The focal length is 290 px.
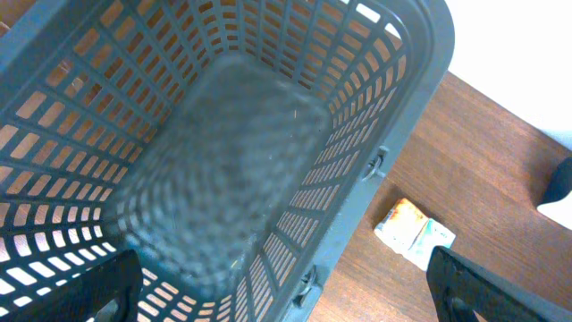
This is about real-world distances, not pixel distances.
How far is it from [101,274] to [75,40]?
9.96 inches

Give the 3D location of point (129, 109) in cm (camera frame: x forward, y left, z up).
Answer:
(37.9, 20.8, 6.9)

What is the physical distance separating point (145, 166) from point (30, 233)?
0.567ft

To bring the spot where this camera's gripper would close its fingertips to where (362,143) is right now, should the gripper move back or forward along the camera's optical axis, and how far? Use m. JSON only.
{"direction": "forward", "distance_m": 0.151}

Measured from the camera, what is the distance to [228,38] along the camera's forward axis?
1.534ft

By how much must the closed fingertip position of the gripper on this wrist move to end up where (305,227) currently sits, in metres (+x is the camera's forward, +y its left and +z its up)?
(0.178, -0.018, -0.028)

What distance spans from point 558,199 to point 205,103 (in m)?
0.607

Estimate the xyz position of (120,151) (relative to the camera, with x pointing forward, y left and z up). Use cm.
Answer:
(39.7, 23.0, 1.4)

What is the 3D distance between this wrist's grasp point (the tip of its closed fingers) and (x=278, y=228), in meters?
0.317

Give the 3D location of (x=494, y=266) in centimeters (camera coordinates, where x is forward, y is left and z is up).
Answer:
(49.5, -35.7, -18.1)

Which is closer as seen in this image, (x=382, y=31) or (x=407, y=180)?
(x=382, y=31)

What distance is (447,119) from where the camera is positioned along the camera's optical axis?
1.764 ft

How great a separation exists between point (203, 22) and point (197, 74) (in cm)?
9.5

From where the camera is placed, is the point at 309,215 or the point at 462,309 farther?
the point at 309,215

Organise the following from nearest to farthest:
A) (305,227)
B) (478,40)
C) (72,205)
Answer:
(305,227), (72,205), (478,40)

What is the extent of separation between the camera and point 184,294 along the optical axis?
43.2 centimetres

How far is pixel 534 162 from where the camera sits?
53.4cm

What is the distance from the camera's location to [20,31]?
0.707 ft

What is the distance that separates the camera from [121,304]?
8.6 cm

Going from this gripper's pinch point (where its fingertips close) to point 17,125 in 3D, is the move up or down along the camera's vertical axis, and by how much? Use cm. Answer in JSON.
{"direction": "up", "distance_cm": 6.4}

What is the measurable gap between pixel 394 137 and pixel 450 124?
0.394 m

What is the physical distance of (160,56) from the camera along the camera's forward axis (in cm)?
36.6

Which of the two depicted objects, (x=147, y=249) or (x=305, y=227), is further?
(x=147, y=249)

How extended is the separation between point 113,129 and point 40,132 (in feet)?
0.304

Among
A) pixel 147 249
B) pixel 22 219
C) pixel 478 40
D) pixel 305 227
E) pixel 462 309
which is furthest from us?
pixel 478 40

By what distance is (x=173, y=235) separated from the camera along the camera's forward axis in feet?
1.467

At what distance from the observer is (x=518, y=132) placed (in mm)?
542
